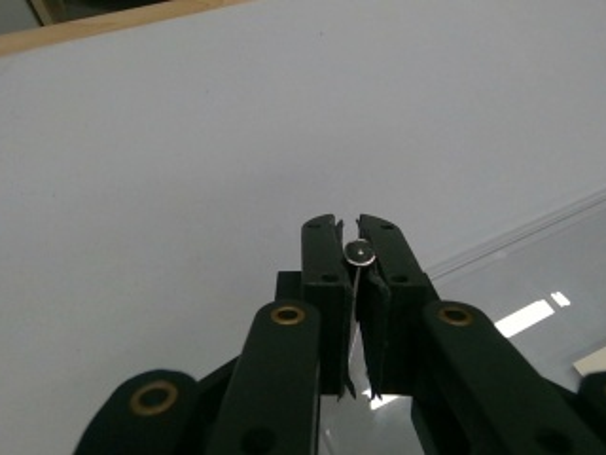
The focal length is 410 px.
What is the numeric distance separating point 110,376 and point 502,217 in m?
0.158

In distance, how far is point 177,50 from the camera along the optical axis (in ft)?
0.792

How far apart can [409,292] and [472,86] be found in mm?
183

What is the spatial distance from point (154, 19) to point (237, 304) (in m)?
0.215

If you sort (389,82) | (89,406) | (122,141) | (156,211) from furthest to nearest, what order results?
(389,82)
(122,141)
(156,211)
(89,406)

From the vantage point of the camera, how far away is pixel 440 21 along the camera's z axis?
0.855ft

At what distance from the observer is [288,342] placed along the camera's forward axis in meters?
0.065

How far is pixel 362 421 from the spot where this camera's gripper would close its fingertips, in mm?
45

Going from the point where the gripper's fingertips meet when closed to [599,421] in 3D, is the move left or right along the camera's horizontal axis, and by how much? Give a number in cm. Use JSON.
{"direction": "right", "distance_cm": 2.9}

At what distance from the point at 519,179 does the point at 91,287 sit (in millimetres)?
181

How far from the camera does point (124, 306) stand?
0.146m

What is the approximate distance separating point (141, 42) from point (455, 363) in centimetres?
25.8

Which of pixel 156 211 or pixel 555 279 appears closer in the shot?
pixel 555 279

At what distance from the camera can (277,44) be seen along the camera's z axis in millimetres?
245

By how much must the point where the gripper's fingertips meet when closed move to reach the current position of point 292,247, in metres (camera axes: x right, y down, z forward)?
(-0.014, 0.000, 0.047)

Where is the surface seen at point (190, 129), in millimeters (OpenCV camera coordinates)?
(-55, -48, 201)

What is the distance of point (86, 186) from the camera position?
179 millimetres

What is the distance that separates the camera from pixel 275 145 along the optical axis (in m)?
0.194

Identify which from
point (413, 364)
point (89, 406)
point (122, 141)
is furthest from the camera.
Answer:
point (122, 141)

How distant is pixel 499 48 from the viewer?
243 mm

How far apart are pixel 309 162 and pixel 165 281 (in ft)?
0.267

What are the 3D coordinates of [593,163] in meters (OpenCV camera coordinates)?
(0.133, -0.029, 0.186)

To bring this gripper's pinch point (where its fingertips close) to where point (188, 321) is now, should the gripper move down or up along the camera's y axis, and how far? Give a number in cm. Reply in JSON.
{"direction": "down", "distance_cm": 2.5}

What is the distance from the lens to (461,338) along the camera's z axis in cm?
6.6

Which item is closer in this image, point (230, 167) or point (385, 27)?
point (230, 167)

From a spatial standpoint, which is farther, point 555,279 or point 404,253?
point 555,279

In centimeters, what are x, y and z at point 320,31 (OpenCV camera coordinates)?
(1.1, -12.1, 25.3)
